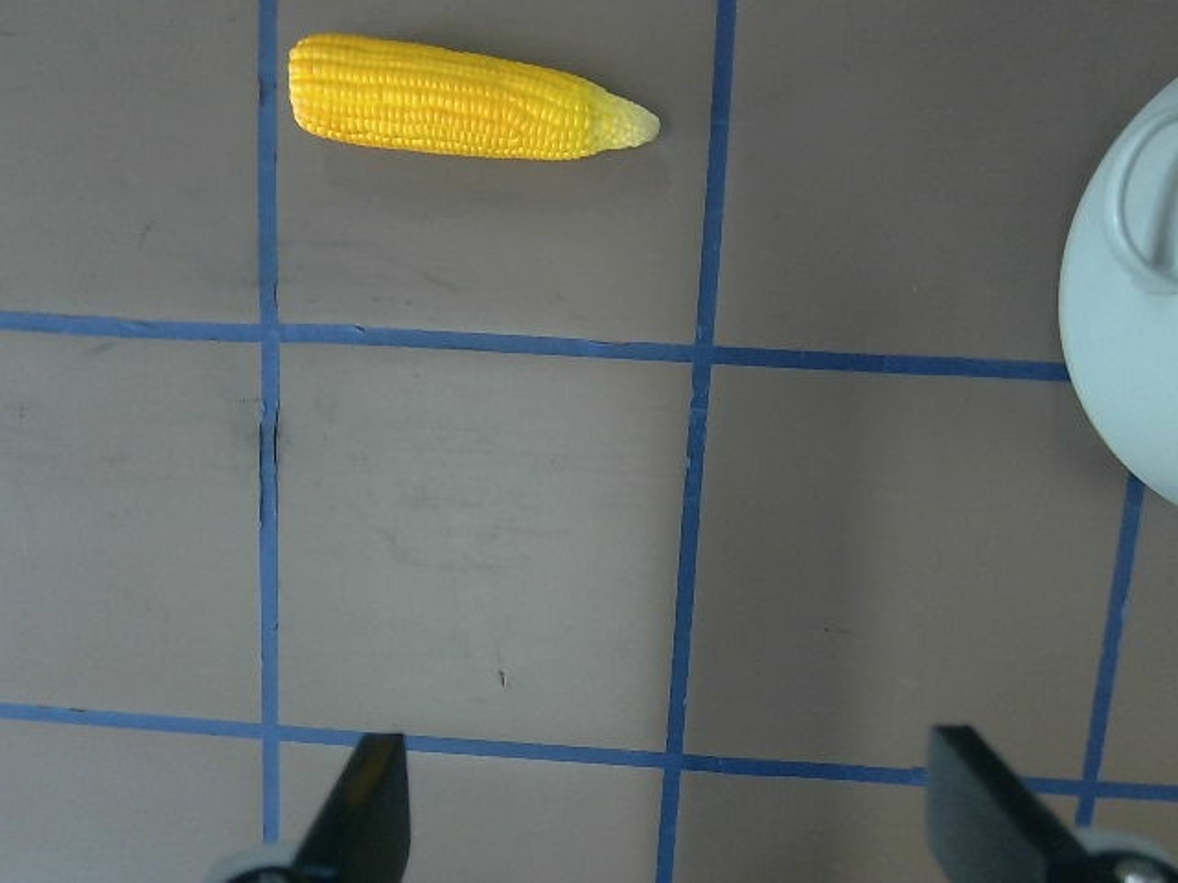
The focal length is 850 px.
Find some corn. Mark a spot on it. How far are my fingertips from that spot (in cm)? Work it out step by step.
Where the fingertips would meet: at (659, 750), depth ≈ 16.0 cm
Corn: at (361, 91), depth ≈ 41.2 cm
Forward = object depth - fingertip depth = 41.2 - 16.0 = 25.2 cm
Right of the fingertips ≈ -12.6 cm
Down from the fingertips ≈ -22.8 cm
Distance = √(forward² + right² + down²) = √(25.2² + (-12.6)² + (-22.8)²) = 36.2 cm
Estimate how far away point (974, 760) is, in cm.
13.0
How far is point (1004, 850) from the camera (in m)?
0.12
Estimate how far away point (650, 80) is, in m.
0.45
